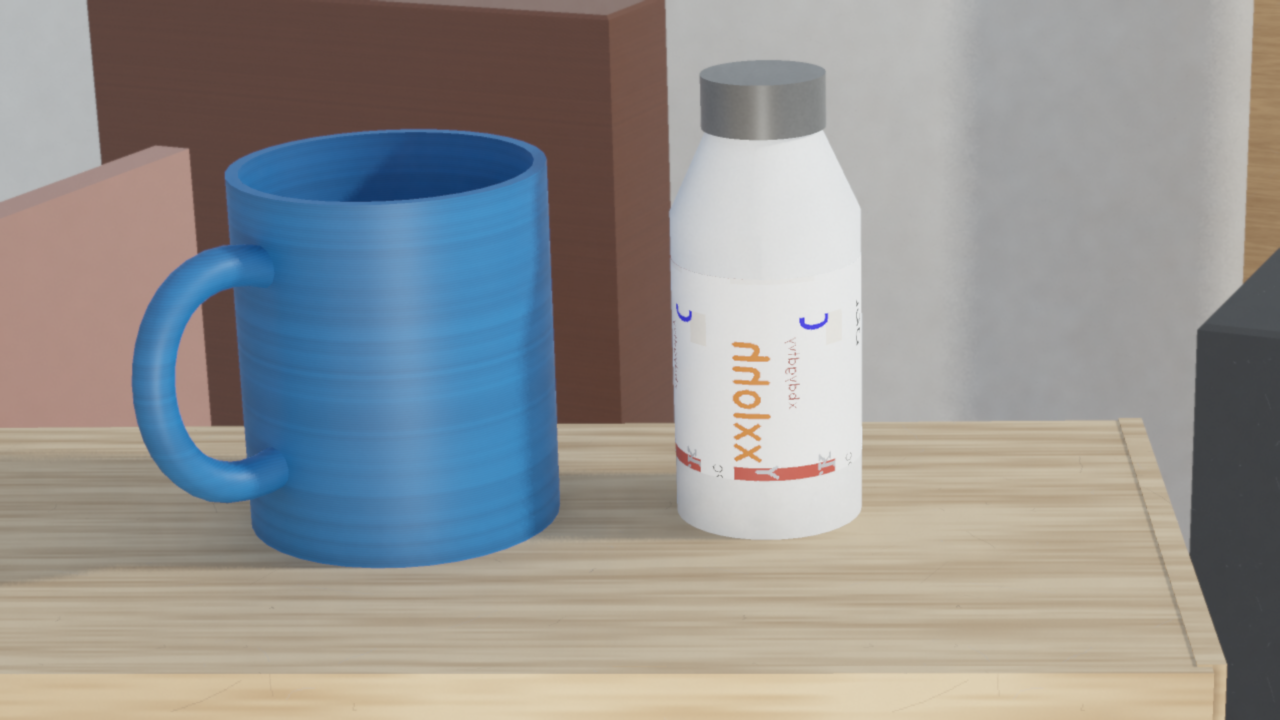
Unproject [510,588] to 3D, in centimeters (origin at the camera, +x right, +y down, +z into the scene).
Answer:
(-3.0, 5.3, 63.6)

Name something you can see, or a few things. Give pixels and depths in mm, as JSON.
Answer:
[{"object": "mug", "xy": [375, 348], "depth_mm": 634}]

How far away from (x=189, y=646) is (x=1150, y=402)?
9.521 ft

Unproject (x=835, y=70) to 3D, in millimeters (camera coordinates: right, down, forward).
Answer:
(242, -358, 3383)

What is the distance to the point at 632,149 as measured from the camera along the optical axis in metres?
2.644

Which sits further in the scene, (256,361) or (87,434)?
(87,434)

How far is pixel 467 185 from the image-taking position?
69.4cm

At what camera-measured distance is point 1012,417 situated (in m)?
3.464

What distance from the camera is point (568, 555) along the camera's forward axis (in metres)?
0.655

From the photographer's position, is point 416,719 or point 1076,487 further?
point 1076,487

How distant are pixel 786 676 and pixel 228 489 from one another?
144 mm

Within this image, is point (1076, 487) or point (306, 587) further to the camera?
point (1076, 487)

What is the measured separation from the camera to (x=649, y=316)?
8.920ft

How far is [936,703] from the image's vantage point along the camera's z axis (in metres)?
0.586

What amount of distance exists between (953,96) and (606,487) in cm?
271.1

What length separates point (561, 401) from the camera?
2.714 metres

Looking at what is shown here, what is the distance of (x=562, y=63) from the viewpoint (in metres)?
2.604

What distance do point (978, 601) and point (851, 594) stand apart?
2.9 centimetres
